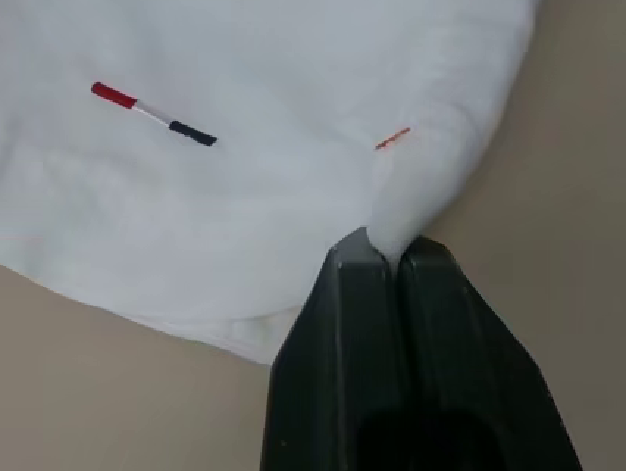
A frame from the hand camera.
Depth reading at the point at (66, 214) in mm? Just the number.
143

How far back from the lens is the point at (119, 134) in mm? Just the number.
144

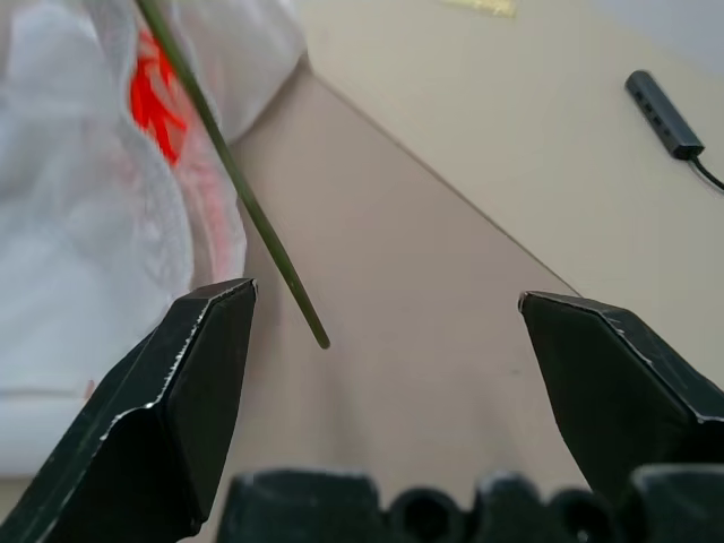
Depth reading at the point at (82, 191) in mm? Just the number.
239

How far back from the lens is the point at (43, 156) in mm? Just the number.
244

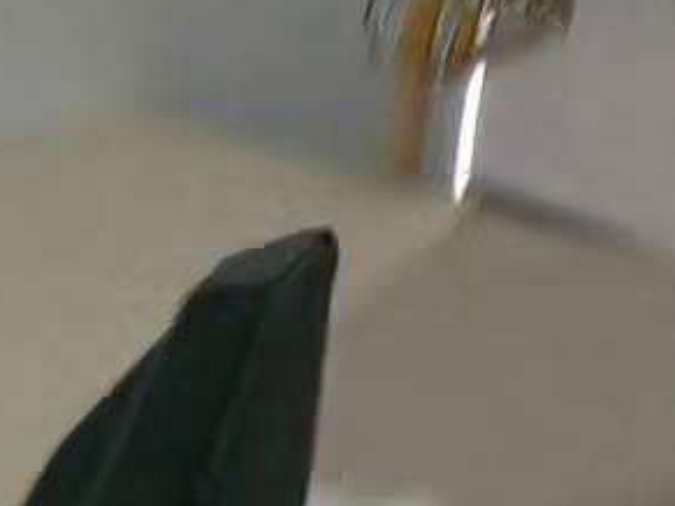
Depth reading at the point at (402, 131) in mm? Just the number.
830

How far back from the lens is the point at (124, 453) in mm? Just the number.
68

